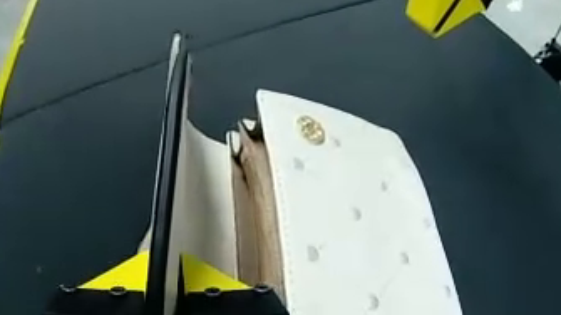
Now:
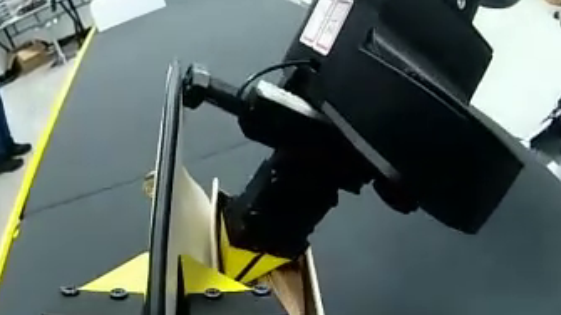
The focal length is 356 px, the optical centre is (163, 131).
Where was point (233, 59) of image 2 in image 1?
out of view
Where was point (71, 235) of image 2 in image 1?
[56, 142]
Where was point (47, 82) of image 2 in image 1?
out of view
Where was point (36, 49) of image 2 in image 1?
out of view
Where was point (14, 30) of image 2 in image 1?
out of view
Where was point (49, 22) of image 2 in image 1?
out of view
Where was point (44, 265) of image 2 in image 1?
[27, 179]
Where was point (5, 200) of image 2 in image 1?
out of view
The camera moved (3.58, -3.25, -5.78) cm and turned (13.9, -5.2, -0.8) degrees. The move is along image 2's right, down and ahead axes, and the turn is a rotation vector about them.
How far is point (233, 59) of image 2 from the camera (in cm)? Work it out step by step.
Same point in image 1: out of view, so can't triangulate
Depth ≈ 75.8 cm
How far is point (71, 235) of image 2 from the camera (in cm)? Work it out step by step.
Same point in image 1: (56, 142)
Lens distortion: too large to triangulate
Depth ≈ 46.1 cm
